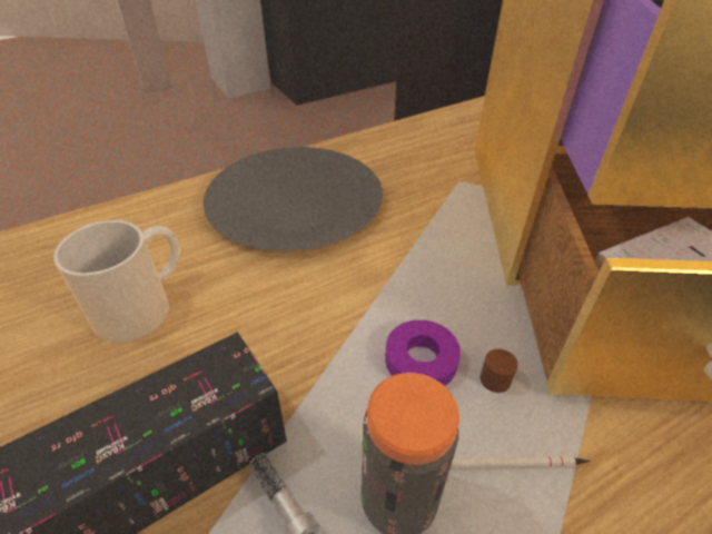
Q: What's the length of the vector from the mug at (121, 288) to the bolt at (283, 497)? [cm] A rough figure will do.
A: approx. 24 cm
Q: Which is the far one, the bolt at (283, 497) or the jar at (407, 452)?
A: the bolt
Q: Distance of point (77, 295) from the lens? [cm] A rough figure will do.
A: approx. 46 cm
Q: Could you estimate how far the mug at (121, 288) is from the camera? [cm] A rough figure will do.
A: approx. 46 cm
